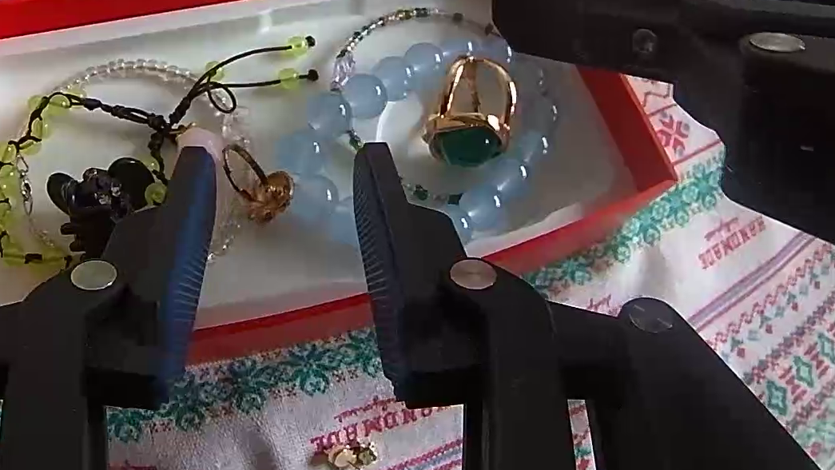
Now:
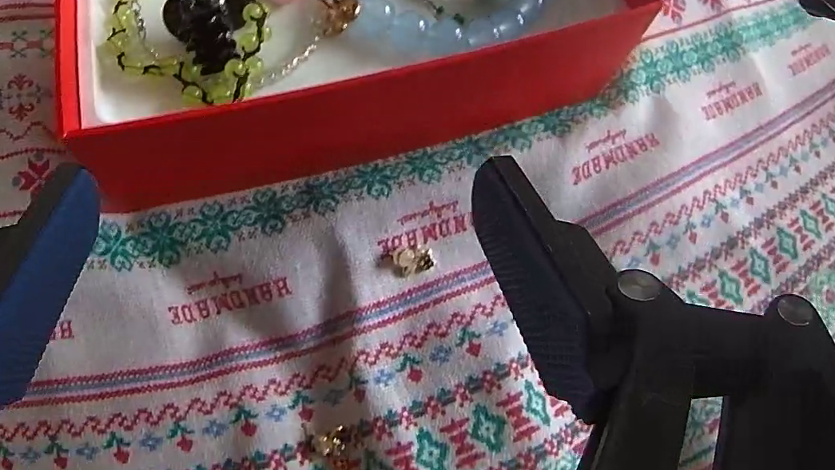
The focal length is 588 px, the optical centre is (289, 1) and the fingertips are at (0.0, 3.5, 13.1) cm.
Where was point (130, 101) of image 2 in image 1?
[12, 294]
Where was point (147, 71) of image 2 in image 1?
[29, 261]
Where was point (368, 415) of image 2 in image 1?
out of view
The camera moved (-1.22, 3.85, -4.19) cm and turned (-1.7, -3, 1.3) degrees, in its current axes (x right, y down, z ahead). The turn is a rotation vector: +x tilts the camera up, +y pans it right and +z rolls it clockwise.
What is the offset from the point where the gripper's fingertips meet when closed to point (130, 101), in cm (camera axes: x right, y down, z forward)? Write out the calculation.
Match in image 1: (12, 294)
Lens distortion: too large to triangulate
Depth ≈ 16.0 cm
Right of the camera ≈ -4.5 cm
Down from the camera ≈ 2.8 cm
Offset = (right, down, depth) - fingertips = (-4.5, 2.8, 16.0) - (0.0, 3.5, 13.1) = (-4.5, -0.7, 2.9) cm
Between the fingers? no
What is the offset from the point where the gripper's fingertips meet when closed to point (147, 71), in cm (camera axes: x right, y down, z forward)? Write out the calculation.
Match in image 1: (29, 261)
Lens distortion: too large to triangulate
Depth ≈ 16.4 cm
Right of the camera = (x - centre x) × depth / focal length = (147 - 289) × 16.4 / 588 = -4.0 cm
Down from the camera = (y - centre y) × depth / focal length = (71 - 1) × 16.4 / 588 = 2.0 cm
Offset = (right, down, depth) - fingertips = (-4.0, 2.0, 16.4) - (0.0, 3.5, 13.1) = (-4.0, -1.5, 3.3) cm
Between the fingers? no
